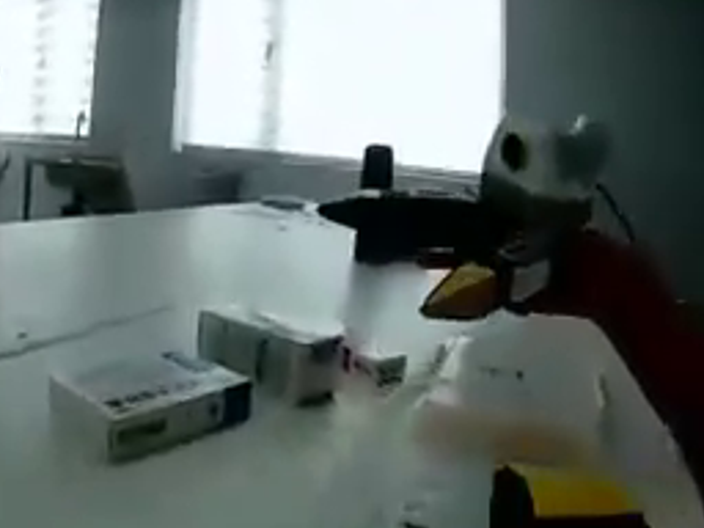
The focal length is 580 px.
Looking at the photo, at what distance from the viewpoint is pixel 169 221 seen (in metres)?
1.36

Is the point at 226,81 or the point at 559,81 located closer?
the point at 559,81

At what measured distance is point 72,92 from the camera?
328.3 cm

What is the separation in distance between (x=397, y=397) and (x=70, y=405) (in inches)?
10.70

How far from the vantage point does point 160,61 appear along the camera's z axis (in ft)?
9.85

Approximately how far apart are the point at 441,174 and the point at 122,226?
1739mm

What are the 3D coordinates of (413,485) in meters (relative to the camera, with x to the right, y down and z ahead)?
(0.047, 0.143, 0.363)

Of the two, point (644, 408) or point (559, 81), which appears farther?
point (559, 81)

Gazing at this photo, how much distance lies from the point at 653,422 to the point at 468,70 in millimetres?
2302

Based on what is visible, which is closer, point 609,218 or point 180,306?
point 180,306

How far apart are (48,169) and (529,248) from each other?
3137 mm

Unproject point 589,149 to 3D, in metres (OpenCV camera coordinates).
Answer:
(0.167, -0.071, 0.371)

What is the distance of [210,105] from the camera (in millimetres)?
3034

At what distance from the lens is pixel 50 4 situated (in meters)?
3.26

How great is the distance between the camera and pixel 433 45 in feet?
8.46

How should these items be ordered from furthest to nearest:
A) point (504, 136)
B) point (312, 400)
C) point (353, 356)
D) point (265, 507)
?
point (353, 356)
point (312, 400)
point (504, 136)
point (265, 507)

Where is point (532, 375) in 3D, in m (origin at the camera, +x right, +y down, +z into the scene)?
(0.191, 0.114, 0.579)

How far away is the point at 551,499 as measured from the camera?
93mm

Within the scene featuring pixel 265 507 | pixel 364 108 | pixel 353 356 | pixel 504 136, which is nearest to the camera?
pixel 265 507

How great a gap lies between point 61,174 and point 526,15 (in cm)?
250.3

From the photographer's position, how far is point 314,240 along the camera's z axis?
1.29 meters

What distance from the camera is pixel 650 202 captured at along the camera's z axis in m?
2.29

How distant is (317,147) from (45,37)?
2.12m
